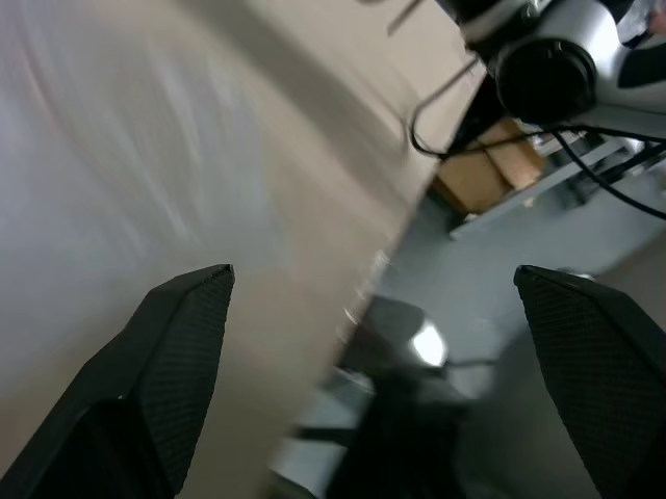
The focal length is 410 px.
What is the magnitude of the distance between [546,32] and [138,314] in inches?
11.45

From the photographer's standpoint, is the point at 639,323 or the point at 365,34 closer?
the point at 639,323

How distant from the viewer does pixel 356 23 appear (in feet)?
1.28

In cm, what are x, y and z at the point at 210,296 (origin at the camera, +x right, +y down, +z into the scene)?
(-2.6, 1.0, 8.9)

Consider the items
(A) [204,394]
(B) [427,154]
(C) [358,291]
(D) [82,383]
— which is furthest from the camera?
(B) [427,154]

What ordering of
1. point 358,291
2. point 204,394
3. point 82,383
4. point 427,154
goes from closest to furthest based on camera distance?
point 82,383, point 204,394, point 358,291, point 427,154

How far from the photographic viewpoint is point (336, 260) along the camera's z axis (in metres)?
0.25

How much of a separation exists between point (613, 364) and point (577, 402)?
0.54 inches

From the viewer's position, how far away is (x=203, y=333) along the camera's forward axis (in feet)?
0.27

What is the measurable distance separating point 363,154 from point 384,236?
0.227ft

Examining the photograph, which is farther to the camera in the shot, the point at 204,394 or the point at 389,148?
the point at 389,148

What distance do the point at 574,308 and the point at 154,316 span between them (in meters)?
0.08

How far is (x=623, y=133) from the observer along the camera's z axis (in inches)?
10.99

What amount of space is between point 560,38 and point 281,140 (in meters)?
0.18

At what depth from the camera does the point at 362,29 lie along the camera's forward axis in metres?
0.39

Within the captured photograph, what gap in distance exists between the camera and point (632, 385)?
0.06m

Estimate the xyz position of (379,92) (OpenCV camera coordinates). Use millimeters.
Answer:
(41, -142, 364)

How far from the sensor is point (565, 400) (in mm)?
82

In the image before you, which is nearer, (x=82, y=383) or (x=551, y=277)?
(x=82, y=383)

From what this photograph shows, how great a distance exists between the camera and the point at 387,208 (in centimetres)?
30.2

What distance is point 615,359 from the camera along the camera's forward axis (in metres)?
0.07

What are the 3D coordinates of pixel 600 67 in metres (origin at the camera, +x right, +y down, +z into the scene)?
(0.170, -0.117, 0.256)

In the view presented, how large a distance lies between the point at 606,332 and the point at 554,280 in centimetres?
1.9
